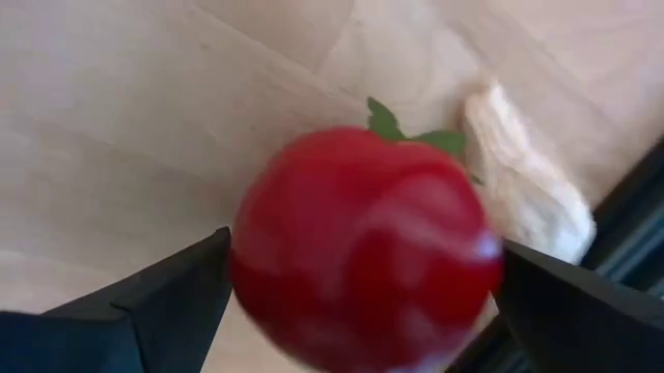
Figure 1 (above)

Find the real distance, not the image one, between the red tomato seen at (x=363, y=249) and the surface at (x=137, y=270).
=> about 9.3cm
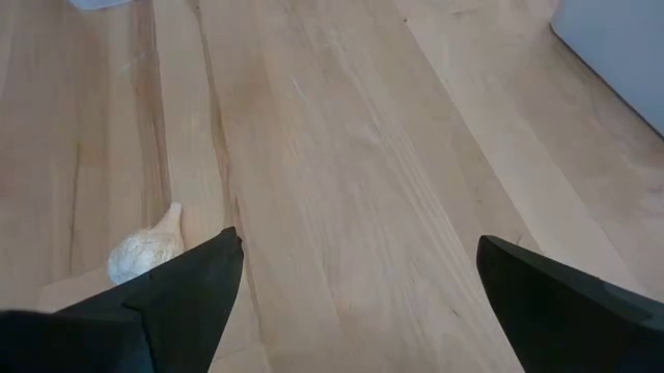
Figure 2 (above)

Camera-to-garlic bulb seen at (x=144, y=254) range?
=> about 19.6cm
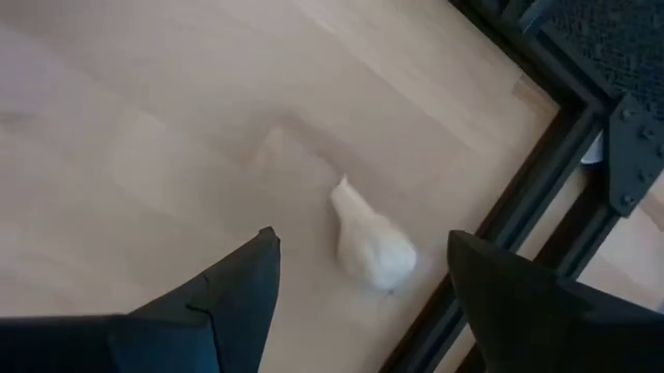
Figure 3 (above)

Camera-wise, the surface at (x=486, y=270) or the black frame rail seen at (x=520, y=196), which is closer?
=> the surface at (x=486, y=270)
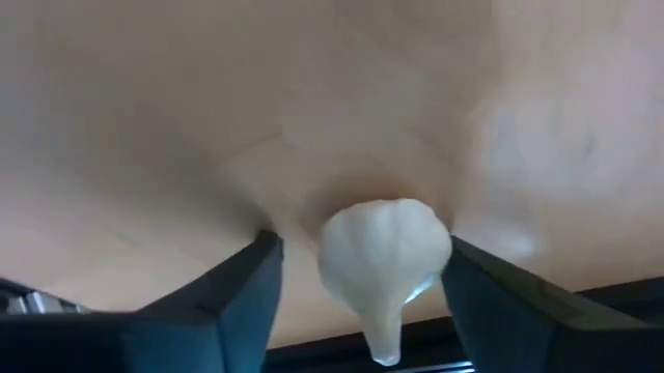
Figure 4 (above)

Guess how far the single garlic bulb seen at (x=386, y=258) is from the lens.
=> about 8.3cm
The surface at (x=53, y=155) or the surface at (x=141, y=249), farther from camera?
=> the surface at (x=141, y=249)
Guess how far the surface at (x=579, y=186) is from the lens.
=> about 9.0cm
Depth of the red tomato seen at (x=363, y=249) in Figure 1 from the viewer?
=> about 7.3cm
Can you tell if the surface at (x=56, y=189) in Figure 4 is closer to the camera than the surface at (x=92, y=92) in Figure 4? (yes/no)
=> no
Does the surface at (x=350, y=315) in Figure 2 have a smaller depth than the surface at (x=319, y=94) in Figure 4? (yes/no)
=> no
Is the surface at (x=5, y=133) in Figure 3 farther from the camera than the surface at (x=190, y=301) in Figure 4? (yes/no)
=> yes
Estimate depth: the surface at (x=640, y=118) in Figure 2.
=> about 26.2cm
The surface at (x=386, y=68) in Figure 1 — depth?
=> about 11.0cm
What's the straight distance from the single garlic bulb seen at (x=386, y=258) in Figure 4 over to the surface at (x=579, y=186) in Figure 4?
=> about 5.7cm
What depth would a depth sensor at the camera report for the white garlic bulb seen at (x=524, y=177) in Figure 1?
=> about 11.5cm
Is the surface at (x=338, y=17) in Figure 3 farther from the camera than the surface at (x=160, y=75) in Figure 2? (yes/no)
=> no
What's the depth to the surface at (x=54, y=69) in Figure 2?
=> about 31.6cm
